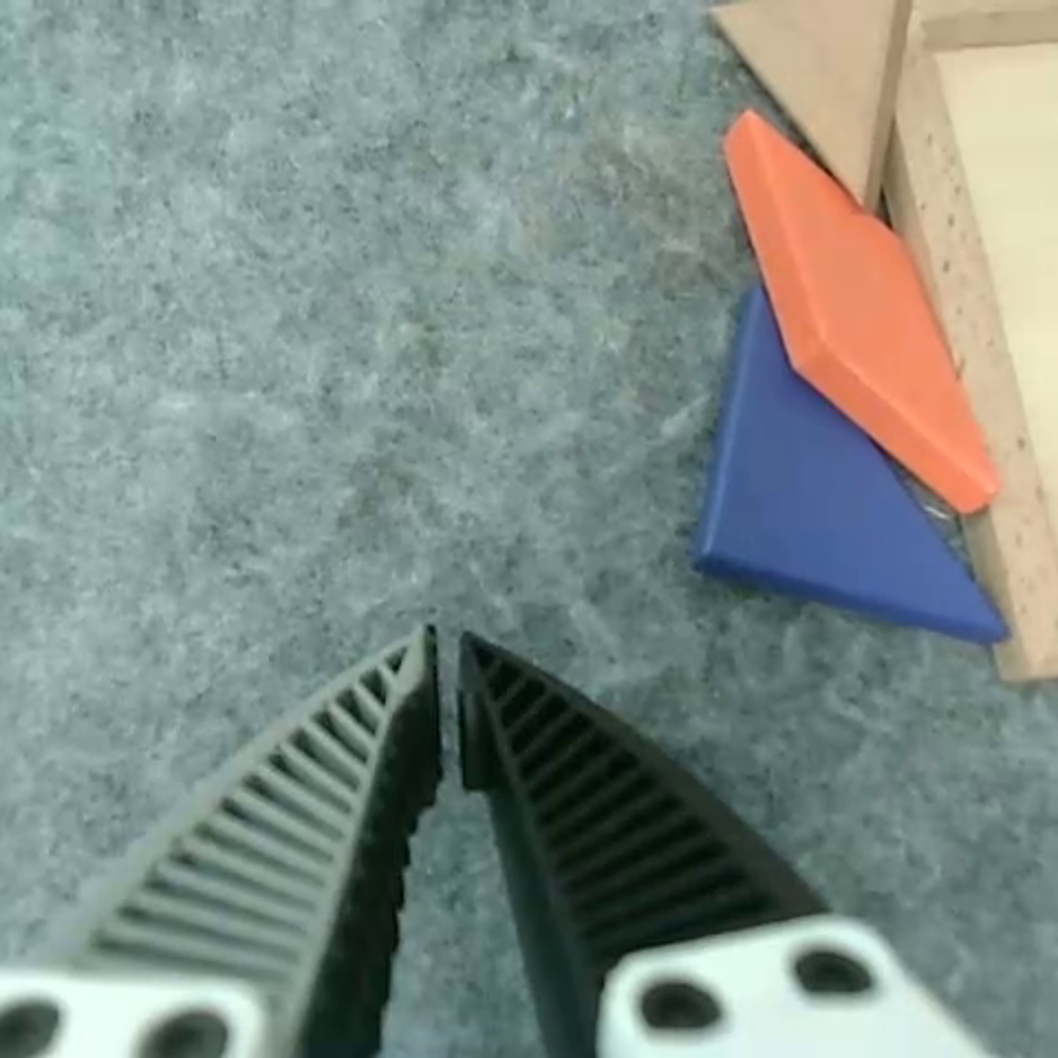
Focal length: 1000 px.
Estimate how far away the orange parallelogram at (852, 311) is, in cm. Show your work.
Actual size ≈ 5.6 cm
Opposite edges: (782, 135), (919, 477)
Size in the image = √((919 − 782)² + (477 − 135)²) = 368 px
Distance = focal length × actual size / size in the image = 1000 × 5.6 / 368 = 15.2 cm
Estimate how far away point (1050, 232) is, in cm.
15.8
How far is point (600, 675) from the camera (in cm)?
14.1
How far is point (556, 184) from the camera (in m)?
0.15
